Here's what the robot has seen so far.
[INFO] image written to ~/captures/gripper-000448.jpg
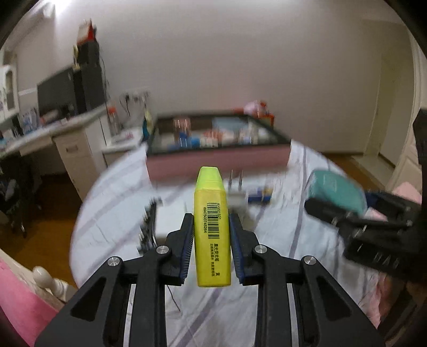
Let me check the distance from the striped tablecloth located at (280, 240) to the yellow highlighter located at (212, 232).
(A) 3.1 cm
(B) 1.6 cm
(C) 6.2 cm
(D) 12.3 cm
D
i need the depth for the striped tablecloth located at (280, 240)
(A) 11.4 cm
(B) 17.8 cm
B
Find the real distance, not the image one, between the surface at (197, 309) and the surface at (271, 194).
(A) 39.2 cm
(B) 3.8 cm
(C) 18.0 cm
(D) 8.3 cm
C
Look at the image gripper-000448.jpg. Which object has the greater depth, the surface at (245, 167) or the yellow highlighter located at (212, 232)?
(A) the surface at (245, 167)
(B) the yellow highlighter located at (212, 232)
A
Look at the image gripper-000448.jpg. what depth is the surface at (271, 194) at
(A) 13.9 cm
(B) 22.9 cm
B
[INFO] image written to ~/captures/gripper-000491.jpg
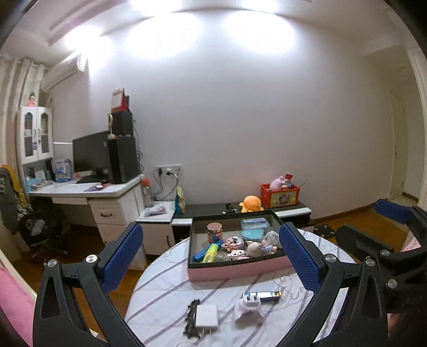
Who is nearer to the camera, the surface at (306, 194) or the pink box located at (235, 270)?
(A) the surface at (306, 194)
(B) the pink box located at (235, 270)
B
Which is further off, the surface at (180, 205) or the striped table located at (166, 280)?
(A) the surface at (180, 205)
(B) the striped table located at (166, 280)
A
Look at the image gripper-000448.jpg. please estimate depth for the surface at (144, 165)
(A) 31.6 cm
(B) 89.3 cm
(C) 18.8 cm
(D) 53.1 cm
A
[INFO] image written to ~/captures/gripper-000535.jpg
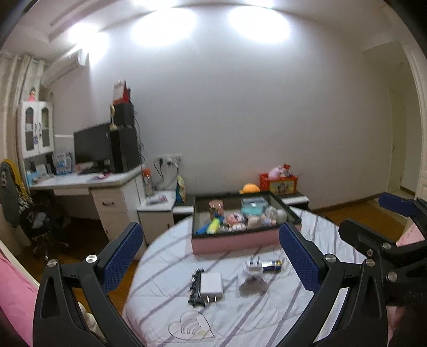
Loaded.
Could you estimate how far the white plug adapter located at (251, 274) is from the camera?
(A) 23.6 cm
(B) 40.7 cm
A
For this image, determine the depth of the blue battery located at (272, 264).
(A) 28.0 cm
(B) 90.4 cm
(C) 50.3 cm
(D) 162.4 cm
A
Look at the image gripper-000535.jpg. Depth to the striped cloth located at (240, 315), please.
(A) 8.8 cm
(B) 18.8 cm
B
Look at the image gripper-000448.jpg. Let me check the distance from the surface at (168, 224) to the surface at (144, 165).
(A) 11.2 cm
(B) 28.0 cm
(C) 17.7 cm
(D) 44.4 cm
C
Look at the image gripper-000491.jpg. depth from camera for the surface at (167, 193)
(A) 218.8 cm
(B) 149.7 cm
B
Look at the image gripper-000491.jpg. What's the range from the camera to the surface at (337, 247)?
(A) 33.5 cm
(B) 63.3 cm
A
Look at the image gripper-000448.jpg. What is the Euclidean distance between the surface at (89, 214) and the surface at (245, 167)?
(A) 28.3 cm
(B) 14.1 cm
A
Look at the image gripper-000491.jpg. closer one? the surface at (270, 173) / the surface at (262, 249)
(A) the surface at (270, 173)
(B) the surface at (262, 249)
B
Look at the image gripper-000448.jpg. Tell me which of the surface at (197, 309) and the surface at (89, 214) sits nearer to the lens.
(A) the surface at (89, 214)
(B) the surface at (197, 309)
B
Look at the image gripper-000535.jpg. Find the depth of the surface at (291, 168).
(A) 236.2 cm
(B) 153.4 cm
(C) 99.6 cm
B
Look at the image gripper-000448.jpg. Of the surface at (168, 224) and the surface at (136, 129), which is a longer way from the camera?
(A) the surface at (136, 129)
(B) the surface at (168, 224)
A
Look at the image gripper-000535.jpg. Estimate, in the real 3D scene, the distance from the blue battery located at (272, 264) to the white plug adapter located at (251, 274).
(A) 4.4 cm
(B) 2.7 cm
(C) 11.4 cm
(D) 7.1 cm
D
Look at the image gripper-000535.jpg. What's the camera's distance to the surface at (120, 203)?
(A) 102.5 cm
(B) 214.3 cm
A
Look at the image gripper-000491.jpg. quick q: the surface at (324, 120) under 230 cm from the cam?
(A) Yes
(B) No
A
